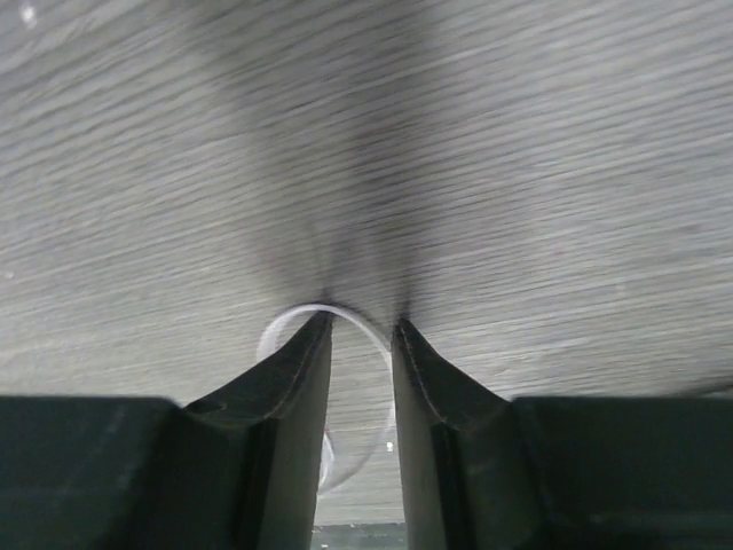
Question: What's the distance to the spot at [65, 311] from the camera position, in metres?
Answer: 0.159

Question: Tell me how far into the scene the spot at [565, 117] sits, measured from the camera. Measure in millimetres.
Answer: 99

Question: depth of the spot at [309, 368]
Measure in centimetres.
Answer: 10.1

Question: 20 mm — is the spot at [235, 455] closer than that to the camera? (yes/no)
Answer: No

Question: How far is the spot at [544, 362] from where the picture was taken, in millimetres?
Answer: 157

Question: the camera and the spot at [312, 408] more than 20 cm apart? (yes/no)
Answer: No

